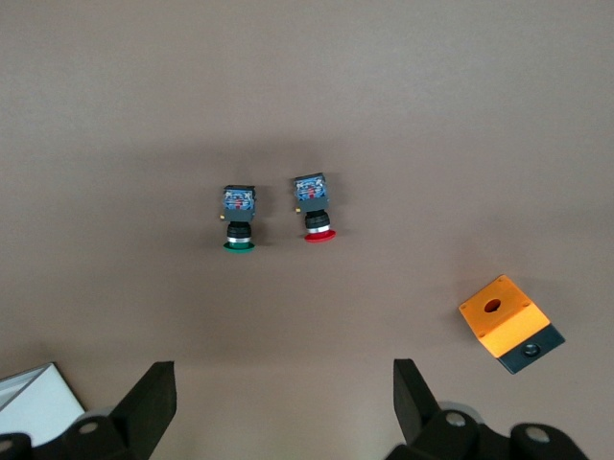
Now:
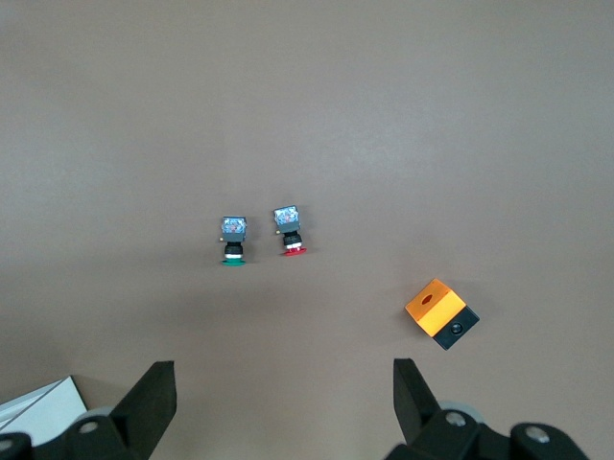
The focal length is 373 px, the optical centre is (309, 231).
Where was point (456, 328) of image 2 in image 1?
[530, 349]
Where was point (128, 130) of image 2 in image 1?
[88, 60]
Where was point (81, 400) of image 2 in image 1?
[68, 387]
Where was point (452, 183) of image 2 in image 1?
[548, 148]
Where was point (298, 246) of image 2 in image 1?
[325, 230]
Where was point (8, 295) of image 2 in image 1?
out of view
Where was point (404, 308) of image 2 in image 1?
[457, 308]
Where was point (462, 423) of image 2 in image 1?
on the gripper
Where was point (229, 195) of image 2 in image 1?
[232, 157]
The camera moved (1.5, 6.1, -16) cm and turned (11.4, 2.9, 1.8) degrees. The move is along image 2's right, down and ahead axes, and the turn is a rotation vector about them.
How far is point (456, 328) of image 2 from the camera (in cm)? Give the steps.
Match in image 1: (530, 349)
Lens distortion: small
Without the rotation = (530, 349) rotated by (-11.4, -2.9, -1.8) degrees = (528, 425)
Parallax in y = 425 - 328 = 97 px
Pixels from centre = 425 - 231 = 194 px
Depth = (focal length * move down - pixels from centre * move ahead) / parallax = (373 * 6.1 - 194 * (-16)) / 97 = (2275.3 - (-3104)) / 97 = 5379.3 / 97 = 55.5 cm
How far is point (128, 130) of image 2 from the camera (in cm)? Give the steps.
Match in image 1: (88, 60)
Lens distortion: small
Without the rotation = (88, 60) rotated by (-11.4, -2.9, -1.8) degrees = (73, 146)
Parallax in x = 73 - 128 = -55 px
Pixels from centre = 73 - 309 = -236 px
Depth = (focal length * move right - pixels from centre * move ahead) / parallax = (373 * 1.5 - (-236) * (-16)) / (-55) = (559.5 - 3776) / (-55) = -3216.5 / (-55) = 58.5 cm
